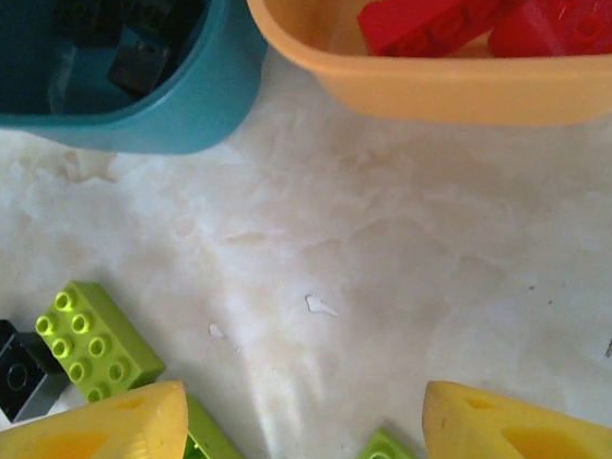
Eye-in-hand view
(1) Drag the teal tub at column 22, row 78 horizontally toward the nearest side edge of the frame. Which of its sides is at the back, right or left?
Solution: Right
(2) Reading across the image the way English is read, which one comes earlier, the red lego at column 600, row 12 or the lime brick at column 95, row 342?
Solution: The lime brick
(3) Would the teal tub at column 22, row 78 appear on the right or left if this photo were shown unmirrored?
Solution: Left
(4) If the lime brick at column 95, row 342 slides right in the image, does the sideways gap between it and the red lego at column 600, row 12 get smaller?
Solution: Yes
